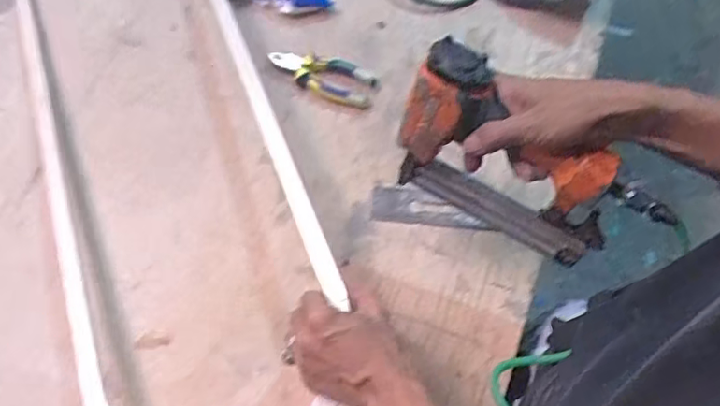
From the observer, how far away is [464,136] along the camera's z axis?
0.52 metres

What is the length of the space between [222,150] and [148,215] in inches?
5.05

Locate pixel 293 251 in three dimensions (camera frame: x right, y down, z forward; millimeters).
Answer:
(-82, 59, 716)

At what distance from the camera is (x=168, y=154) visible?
2.575 feet

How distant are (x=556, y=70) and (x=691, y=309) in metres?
0.43

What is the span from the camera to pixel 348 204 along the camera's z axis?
0.72m

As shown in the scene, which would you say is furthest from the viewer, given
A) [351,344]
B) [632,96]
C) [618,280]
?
[618,280]

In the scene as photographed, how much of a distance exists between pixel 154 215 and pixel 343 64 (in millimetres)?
317

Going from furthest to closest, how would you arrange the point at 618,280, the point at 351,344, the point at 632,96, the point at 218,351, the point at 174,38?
1. the point at 174,38
2. the point at 218,351
3. the point at 618,280
4. the point at 351,344
5. the point at 632,96

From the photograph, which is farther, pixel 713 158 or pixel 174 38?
pixel 174 38

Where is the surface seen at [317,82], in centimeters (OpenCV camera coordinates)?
(-5.6, -15.8, 76.4)

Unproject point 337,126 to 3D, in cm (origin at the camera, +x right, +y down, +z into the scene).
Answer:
(-2.9, -9.8, 74.9)

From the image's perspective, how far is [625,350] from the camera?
44.0cm

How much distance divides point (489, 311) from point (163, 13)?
57.4 centimetres

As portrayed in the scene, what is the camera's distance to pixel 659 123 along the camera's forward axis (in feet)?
1.53

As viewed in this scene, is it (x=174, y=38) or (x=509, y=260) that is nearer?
(x=509, y=260)

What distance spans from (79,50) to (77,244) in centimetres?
29.3

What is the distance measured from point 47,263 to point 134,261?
11.5 cm

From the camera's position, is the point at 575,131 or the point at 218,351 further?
the point at 218,351

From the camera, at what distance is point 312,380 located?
52.6 centimetres

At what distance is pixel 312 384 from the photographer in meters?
0.53

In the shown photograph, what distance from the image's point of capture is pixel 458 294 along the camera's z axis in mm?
678

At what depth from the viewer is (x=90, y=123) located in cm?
79.6
